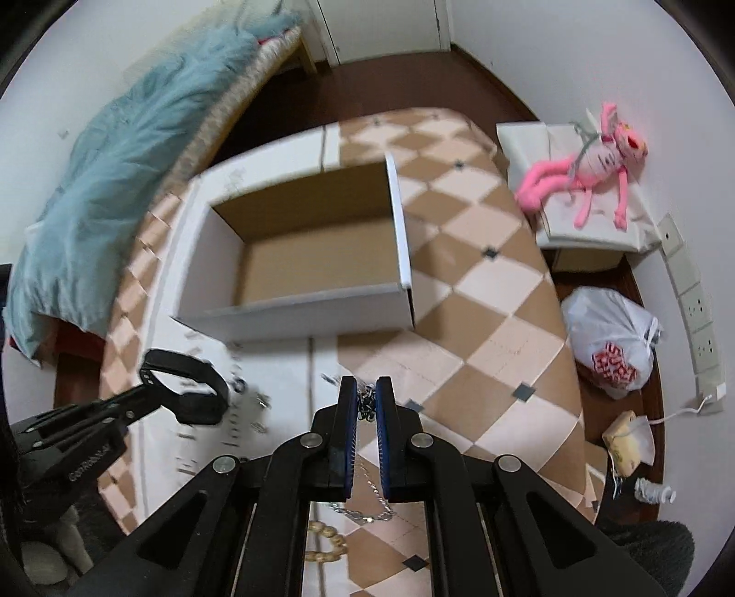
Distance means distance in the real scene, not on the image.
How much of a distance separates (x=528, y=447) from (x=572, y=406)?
4.4cm

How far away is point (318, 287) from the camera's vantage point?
0.794 ft

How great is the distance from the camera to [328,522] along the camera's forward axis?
16.8cm

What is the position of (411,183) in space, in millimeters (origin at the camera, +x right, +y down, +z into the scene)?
(47, -133, 269)

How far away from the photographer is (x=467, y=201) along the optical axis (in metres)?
0.25

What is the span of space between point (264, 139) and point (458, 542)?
155.5 centimetres

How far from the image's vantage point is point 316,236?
10.33 inches

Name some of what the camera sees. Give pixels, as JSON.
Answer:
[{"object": "silver chain", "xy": [366, 498]}]

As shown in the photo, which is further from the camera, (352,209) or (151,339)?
(151,339)

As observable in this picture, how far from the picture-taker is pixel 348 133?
0.33 metres

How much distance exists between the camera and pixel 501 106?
0.97 meters

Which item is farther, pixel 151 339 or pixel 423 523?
pixel 151 339

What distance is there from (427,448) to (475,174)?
0.926 feet

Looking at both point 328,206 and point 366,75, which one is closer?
point 328,206

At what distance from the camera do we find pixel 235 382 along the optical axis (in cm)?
22.6

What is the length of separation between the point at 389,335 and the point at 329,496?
6.26 inches

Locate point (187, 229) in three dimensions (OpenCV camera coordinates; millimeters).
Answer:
(-250, -116, 329)

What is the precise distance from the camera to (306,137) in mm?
349
